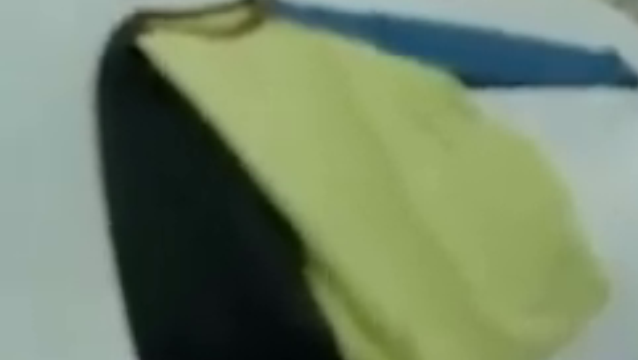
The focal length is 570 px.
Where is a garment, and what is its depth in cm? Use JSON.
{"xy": [345, 239], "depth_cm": 32.6}
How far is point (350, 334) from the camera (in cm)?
28.6
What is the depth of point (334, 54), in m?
0.50
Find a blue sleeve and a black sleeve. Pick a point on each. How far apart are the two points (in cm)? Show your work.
Blue sleeve: pixel (464, 54), depth ~ 54.8 cm
Black sleeve: pixel (213, 318), depth ~ 28.2 cm
Difference across the image ~ 29.7 cm
Depth difference = 54.8 - 28.2 = 26.6 cm
Distance = sqrt(difference across the image**2 + depth difference**2) = sqrt(29.7**2 + 26.6**2) = 39.9 cm
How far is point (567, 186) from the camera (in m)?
0.42
